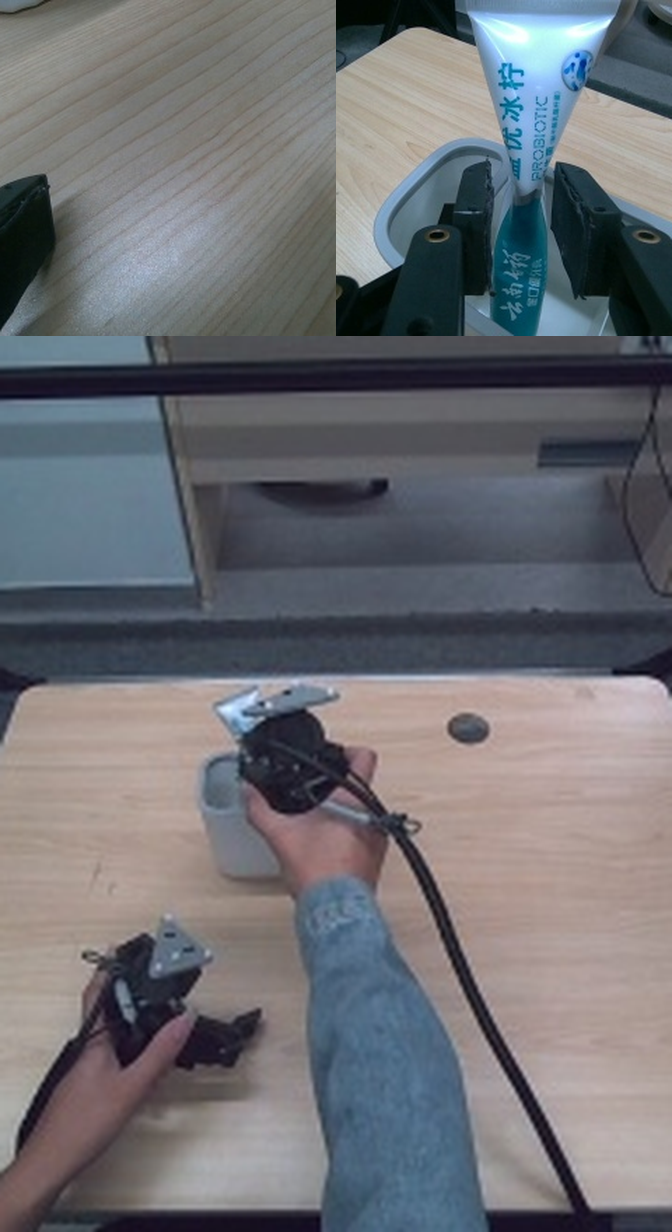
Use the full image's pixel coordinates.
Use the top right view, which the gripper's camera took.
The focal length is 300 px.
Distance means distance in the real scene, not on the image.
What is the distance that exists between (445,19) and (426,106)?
44.92 inches

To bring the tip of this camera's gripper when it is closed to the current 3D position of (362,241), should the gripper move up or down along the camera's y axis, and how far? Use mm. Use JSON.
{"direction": "down", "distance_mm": 51}

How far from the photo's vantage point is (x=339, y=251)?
9.33 inches

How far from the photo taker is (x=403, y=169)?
28.7cm

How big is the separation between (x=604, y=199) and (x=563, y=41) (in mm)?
42

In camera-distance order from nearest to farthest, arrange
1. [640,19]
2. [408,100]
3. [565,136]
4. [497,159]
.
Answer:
[497,159] → [565,136] → [408,100] → [640,19]

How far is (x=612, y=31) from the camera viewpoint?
1.472 meters

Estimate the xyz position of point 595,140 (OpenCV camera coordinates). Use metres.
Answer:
(0.094, -0.028, 0.315)

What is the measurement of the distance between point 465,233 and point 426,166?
3.13 inches

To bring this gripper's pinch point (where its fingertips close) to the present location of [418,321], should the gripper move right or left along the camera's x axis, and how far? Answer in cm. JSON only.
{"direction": "left", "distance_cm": 2.0}

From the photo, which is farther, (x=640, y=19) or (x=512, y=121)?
(x=640, y=19)

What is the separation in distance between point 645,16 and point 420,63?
1.706 m

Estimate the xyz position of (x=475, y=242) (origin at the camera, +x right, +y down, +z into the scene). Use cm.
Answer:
(-0.7, 1.9, 7.7)

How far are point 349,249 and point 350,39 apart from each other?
158.6 centimetres

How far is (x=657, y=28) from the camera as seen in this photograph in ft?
5.228

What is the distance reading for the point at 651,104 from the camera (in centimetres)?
123.2

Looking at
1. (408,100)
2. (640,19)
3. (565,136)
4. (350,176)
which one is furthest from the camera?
(640,19)

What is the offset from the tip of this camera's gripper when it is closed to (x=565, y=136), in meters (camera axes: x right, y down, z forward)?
(0.057, -0.041, 0.205)

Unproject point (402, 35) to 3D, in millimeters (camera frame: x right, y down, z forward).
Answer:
(-147, -192, 435)

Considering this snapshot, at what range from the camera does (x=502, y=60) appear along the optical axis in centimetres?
7.5

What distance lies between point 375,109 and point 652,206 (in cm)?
30.0

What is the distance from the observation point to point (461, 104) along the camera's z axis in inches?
13.60

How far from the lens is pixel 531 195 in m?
0.090

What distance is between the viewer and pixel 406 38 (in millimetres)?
430

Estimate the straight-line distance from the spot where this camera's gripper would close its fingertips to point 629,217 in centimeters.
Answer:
4.3

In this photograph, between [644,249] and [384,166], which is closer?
[644,249]

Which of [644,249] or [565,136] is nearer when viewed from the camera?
[644,249]
